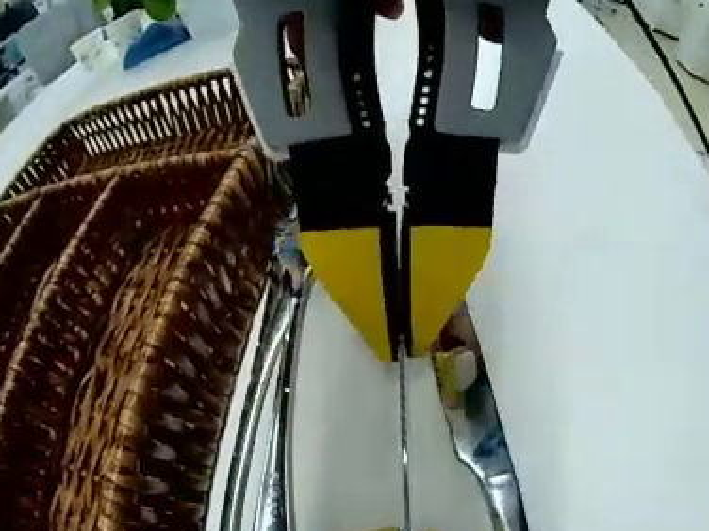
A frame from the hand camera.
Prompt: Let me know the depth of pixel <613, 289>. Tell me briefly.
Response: Estimated at 6 inches.

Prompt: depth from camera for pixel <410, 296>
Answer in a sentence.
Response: It's about 4 inches away.

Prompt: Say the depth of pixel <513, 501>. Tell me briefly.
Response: Looks like 4 inches.

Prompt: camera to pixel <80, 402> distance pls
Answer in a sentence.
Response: It's 6 inches away.

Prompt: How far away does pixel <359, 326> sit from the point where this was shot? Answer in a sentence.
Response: The camera is 4 inches from pixel <359, 326>.

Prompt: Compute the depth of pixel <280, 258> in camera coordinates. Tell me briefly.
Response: Estimated at 7 inches.

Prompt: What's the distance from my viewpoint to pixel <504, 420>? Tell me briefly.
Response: Estimated at 5 inches.

